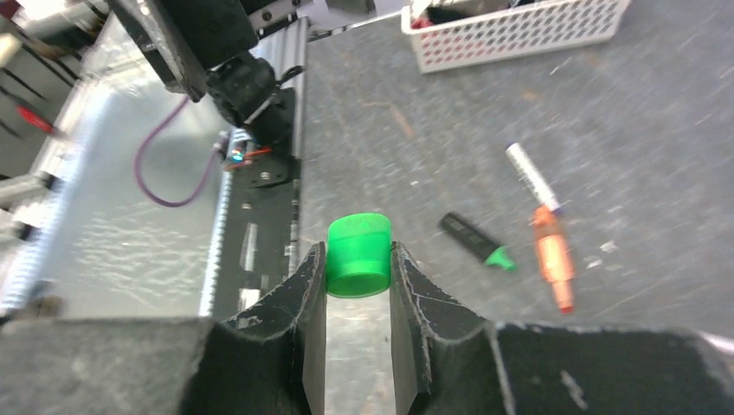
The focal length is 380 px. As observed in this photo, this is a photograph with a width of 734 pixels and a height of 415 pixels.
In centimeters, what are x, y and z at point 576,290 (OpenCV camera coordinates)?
(21.2, 8.3, 37.4)

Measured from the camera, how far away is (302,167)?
1.840 ft

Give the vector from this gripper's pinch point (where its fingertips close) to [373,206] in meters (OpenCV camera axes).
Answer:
(0.012, -0.020, 0.341)

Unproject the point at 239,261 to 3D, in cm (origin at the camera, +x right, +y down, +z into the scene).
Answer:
(-17.0, 7.1, 50.3)

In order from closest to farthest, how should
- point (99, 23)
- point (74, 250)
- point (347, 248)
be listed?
point (347, 248) → point (74, 250) → point (99, 23)

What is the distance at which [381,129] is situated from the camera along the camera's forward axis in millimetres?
554

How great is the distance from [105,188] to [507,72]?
0.70 metres

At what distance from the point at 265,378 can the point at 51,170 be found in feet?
3.04

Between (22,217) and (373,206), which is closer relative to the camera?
(373,206)

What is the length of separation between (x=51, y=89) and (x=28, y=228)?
2760 millimetres

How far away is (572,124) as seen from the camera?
469 mm

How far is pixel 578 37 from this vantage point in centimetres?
51.2

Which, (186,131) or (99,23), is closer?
(186,131)

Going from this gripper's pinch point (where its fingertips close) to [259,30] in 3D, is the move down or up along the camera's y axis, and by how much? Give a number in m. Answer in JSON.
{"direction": "up", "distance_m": 0.139}

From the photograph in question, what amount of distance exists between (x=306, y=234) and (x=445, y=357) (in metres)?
0.46

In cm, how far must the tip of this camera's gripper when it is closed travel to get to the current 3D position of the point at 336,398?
30.0

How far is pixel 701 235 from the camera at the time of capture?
0.37 metres

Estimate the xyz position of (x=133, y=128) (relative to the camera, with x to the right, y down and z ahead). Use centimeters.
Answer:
(-45.8, -15.9, 73.4)

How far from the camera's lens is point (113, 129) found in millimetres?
751

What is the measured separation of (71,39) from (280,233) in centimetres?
117.6

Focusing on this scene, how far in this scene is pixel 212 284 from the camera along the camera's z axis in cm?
49.6

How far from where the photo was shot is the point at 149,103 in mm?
763

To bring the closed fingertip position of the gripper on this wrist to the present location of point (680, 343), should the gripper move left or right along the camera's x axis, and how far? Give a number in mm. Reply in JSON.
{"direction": "right", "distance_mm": 30}

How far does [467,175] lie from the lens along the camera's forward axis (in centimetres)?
47.4

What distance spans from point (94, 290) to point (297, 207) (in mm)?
331

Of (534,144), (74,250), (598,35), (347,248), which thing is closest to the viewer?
(347,248)

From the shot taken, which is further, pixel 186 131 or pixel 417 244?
pixel 186 131
